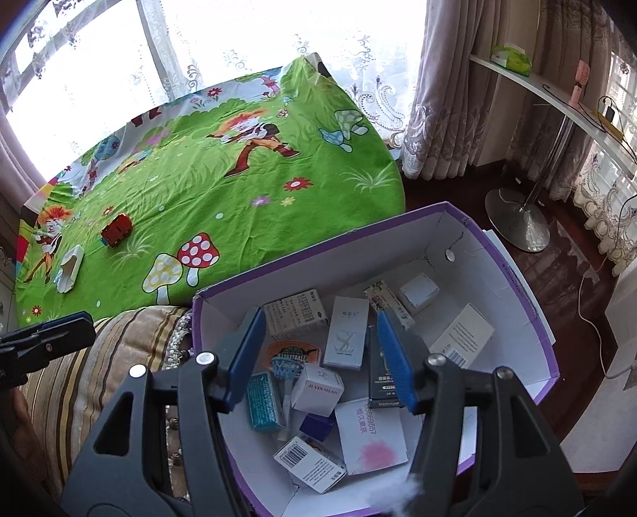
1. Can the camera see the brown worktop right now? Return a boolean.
False
2. Where in the image do you see any box, and how far from the camera (in mm)? If something is missing from the image, reply "absent".
(513, 278), 192mm
3. Could you estimate how far the spot at pixel (407, 68) is from the camera? Answer in a sentence.
I'd estimate 742mm.
